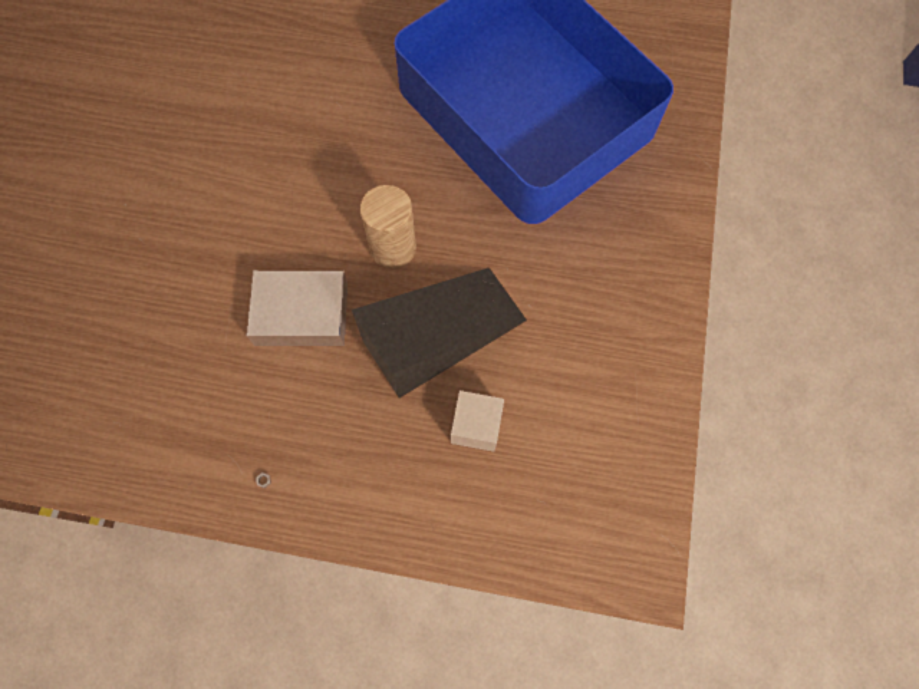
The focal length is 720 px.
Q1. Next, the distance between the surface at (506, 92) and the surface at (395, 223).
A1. roughly 20.1 cm

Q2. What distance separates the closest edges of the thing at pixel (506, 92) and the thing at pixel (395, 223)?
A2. roughly 7.9 cm

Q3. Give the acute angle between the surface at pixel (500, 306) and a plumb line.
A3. roughly 60°

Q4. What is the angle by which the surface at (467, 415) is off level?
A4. roughly 0°

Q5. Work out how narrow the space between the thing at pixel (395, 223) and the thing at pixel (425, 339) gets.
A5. roughly 3.9 cm

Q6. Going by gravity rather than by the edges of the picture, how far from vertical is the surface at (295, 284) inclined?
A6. roughly 90°

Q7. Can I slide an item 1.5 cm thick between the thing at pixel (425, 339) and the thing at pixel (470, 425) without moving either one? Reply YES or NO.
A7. YES

